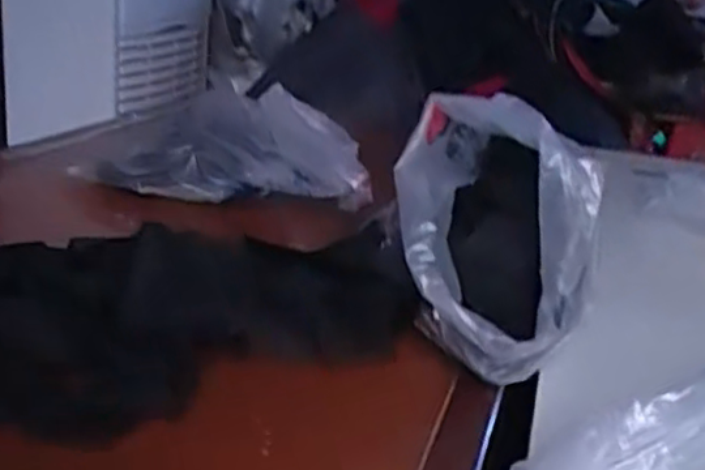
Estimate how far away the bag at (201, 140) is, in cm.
102.7
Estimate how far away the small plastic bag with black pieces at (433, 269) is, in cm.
66.1
